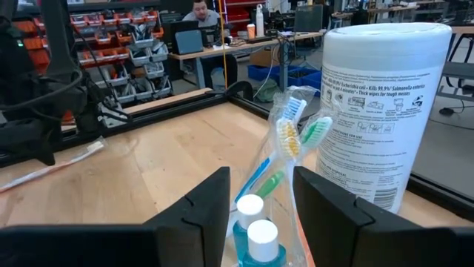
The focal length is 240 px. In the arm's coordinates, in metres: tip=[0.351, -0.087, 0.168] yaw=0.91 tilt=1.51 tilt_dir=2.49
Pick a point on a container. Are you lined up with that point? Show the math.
Container: at (384, 58)
Where the gripper would land, going straight down: below the picture
Gap right in the picture ≈ 0.114 m
Gap up in the picture ≈ 0.115 m
Picture right, in the arm's axes = (cos(yaw), sin(yaw)) = (cos(0.91), sin(0.91)) = (0.614, 0.790)
Picture up, in the arm's axes = (-sin(yaw), cos(yaw)) = (-0.790, 0.614)
Move = gap right × picture right + gap up × picture up = 0.114 × (0.614, 0.790) + 0.115 × (-0.790, 0.614) = (-0.021, 0.161) m
Target = tip + move = (0.351, -0.087) + (-0.021, 0.161) = (0.330, 0.074) m
Distance to move = √((-0.021)² + 0.161²) = 0.162 m
Lined up (within 0.02 m)? 0.162 ≥ 0.02, so no
